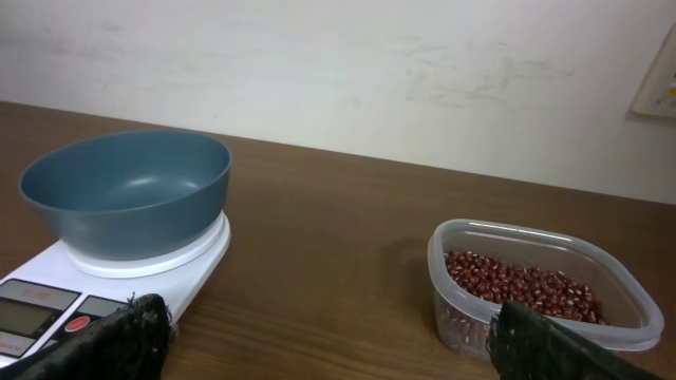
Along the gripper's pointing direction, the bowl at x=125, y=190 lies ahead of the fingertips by 263mm.
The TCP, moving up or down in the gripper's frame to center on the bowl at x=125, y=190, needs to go 84mm down.
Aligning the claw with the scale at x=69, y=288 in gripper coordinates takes 221mm left and 121mm down.
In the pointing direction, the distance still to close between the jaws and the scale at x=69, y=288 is 148mm.
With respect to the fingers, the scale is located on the left.
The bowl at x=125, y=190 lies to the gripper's left.
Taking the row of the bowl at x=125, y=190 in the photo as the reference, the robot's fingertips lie below it.
